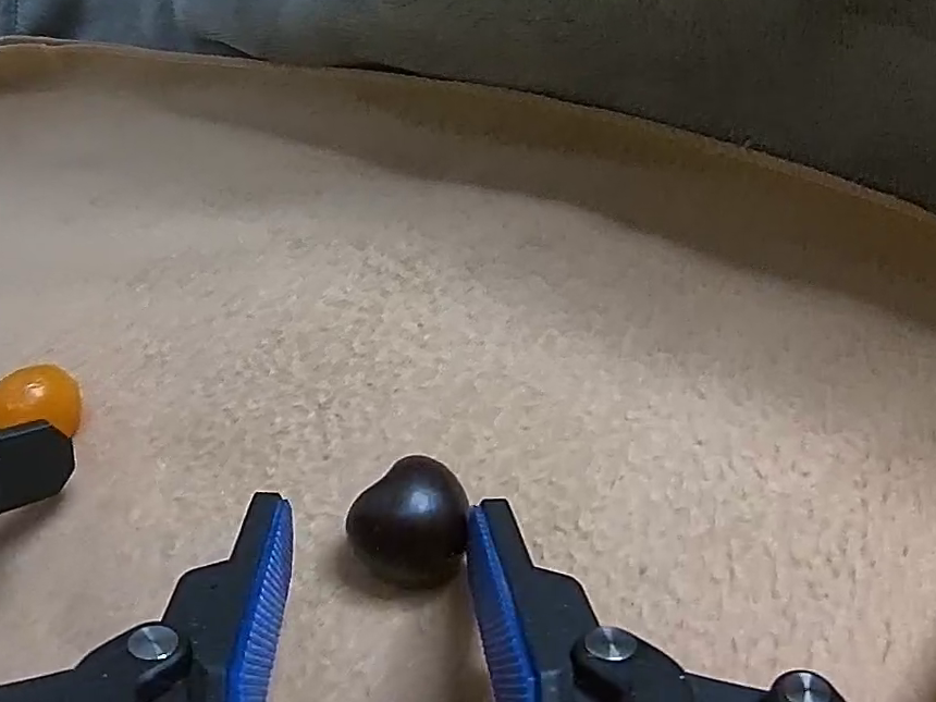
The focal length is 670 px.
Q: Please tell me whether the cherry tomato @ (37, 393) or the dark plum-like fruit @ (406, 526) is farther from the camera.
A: Seen from the camera, of the cherry tomato @ (37, 393) and the dark plum-like fruit @ (406, 526) the further one is the cherry tomato.
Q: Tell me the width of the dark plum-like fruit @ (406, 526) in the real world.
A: In reality, the dark plum-like fruit @ (406, 526) is 24 millimeters wide.
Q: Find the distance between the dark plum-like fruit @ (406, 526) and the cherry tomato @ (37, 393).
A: The real-world distance between the dark plum-like fruit @ (406, 526) and the cherry tomato @ (37, 393) is approximately 101 millimeters.
